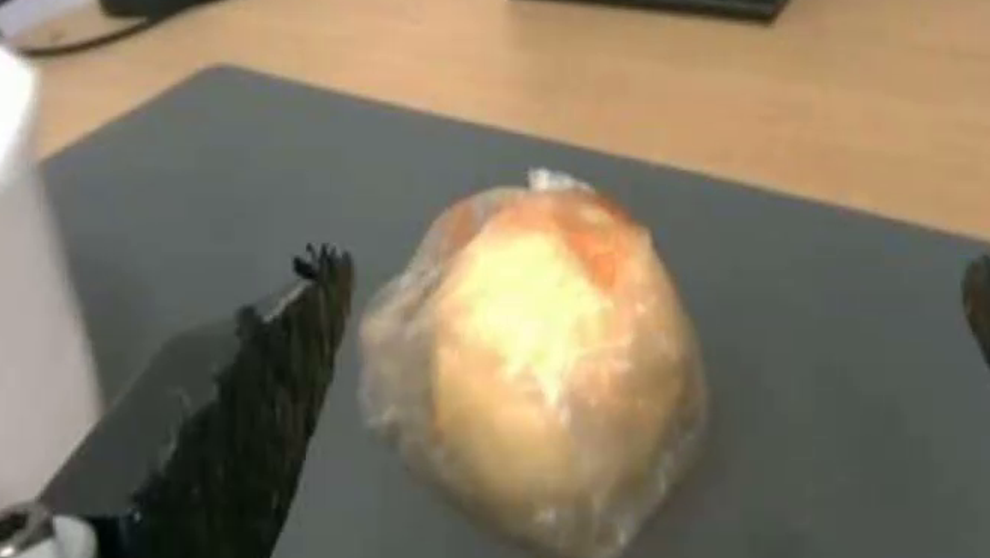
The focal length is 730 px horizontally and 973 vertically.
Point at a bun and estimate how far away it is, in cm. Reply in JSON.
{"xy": [550, 368], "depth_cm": 17.7}
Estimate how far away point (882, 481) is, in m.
0.196
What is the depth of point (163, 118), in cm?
43.5
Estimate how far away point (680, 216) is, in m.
0.295
